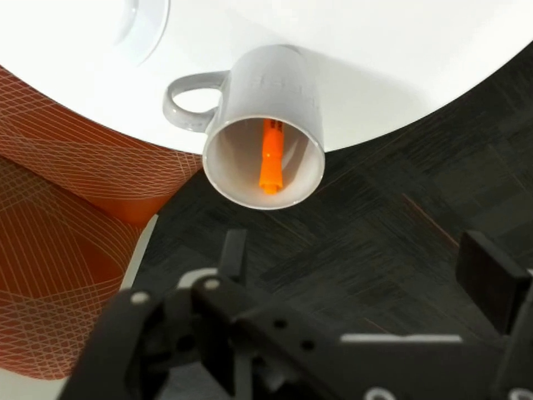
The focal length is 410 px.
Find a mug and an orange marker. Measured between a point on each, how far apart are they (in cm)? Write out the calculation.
Mug: pixel (265, 86), depth ≈ 29.3 cm
Orange marker: pixel (273, 131), depth ≈ 33.5 cm
Offset across the image ≈ 2.5 cm
Depth offset = 33.5 - 29.3 = 4.2 cm
Distance = √(offset across the image² + depth offset²) = √(2.5² + 4.2²) = 4.9 cm
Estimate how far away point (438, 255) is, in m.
1.67
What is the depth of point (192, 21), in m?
0.34
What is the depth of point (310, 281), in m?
1.84
